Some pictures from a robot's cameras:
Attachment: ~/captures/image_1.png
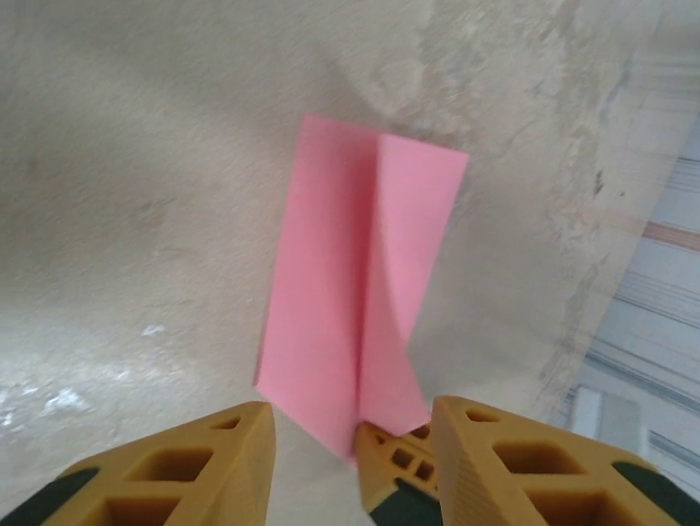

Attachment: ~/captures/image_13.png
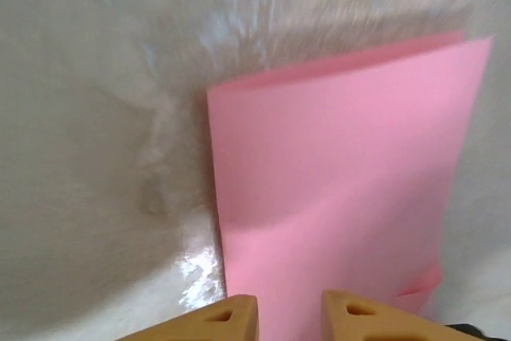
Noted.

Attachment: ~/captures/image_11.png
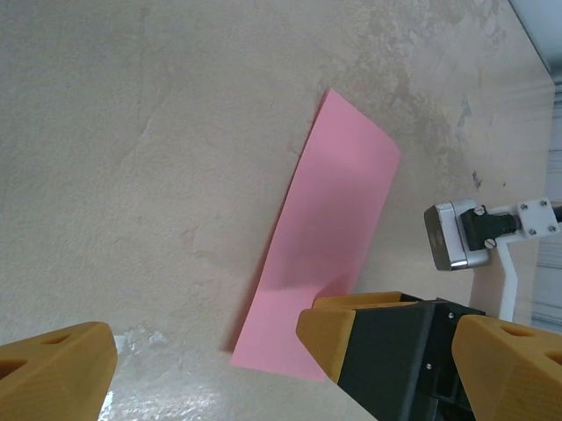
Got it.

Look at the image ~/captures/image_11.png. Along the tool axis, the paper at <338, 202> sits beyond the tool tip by 171 mm.
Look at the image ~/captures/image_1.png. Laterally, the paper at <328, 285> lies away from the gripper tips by 8 mm to the left.
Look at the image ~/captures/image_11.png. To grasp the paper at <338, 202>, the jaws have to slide right.
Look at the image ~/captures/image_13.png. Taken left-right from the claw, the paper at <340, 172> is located 16 mm to the right.
